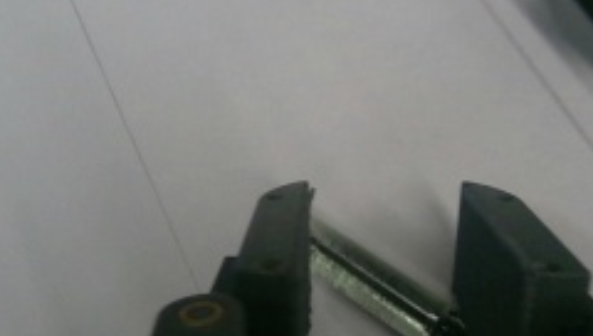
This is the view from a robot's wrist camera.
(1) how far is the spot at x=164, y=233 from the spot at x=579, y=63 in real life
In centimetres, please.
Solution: 10.5
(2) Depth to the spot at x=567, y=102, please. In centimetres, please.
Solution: 12.0
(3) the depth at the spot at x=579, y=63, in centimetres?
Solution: 12.2
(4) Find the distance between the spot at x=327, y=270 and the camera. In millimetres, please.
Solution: 113
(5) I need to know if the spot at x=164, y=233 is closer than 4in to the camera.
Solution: No.
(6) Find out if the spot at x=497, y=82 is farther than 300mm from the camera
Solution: No.
